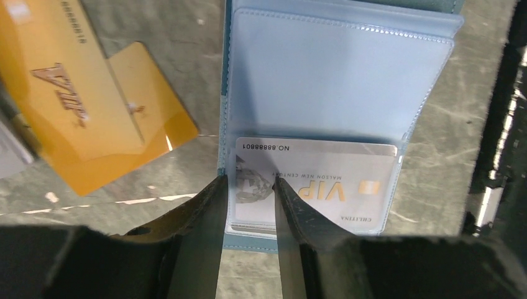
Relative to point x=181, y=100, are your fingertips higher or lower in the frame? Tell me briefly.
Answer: The fingertips are lower in the frame.
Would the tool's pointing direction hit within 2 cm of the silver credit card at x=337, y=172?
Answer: no
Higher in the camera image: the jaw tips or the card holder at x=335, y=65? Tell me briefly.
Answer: The card holder at x=335, y=65 is higher in the camera image.
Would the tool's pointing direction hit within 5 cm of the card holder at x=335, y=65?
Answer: no
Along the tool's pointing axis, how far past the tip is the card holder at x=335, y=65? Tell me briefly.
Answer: Close to 2.7 cm.
